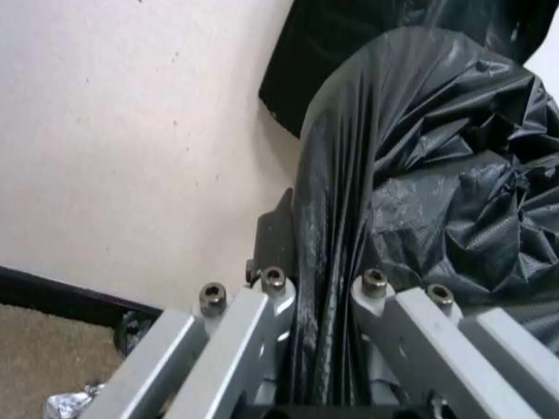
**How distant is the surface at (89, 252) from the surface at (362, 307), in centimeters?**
51.7 cm.

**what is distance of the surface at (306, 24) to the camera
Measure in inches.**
14.2 in.

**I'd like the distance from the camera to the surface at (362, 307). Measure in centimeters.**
9.3 cm.

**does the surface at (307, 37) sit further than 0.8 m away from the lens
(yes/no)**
No.

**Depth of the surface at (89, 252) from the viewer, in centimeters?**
48.5 cm.

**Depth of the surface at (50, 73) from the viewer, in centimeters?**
36.8 cm.

